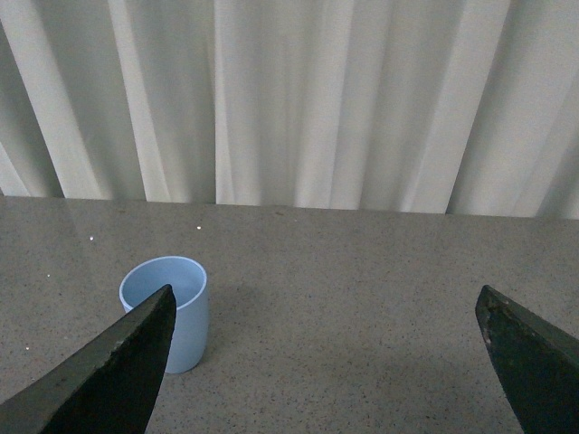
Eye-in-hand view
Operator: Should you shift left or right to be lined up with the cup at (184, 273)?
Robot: left
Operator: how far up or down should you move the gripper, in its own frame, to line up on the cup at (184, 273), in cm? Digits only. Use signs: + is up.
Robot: -16.2
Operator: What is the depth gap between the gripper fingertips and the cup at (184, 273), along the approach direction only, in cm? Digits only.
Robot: 21.8
